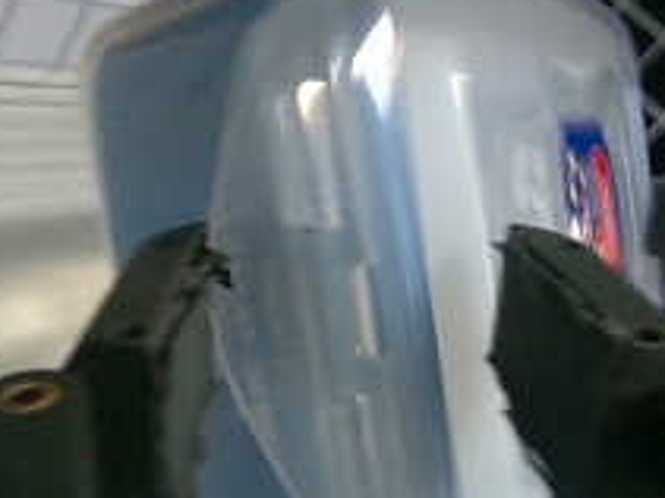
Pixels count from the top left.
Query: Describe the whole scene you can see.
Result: A translucent plastic item with a red and blue label sits between two dark gripper fingers. Behind it on the left is a blue surface with a pale edge, next to a whitish area. Part of a wire grid shows at the upper right.
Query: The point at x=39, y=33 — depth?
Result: approx. 0.220m
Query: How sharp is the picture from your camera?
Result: The picture is rather blurry, with soft edges and little fine detail.
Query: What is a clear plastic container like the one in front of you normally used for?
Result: It is normally used for storing things such as food or small household items.
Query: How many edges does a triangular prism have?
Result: Nine edges
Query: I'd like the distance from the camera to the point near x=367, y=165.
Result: approx. 0.093m
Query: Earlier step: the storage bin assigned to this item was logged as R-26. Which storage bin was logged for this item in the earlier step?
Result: The item was assigned to storage bin R-26.
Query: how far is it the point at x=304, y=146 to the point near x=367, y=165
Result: approx. 0.009m
